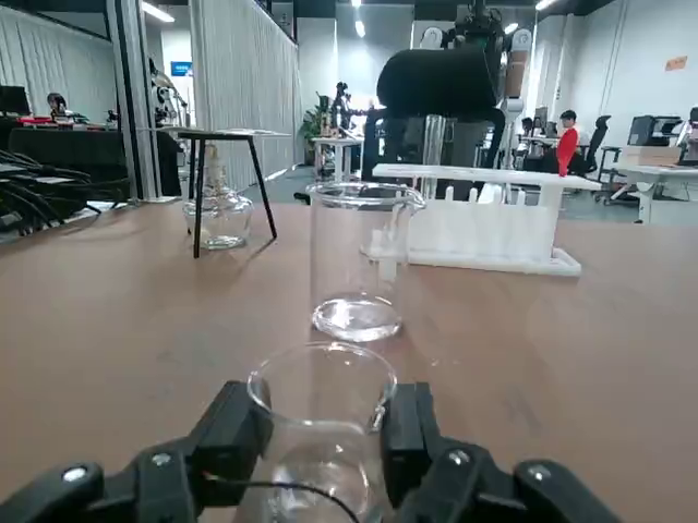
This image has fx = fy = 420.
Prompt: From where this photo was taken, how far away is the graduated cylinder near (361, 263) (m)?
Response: About 0.275 m.

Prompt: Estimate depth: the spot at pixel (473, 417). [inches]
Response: Estimated at 8.5 in.

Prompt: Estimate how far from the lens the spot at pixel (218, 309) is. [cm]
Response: Its depth is about 33.1 cm.

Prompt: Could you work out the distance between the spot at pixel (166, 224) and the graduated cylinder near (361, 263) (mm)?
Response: ~415 mm

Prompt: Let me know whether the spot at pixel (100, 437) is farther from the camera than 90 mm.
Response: Yes

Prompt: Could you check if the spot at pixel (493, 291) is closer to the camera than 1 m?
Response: Yes

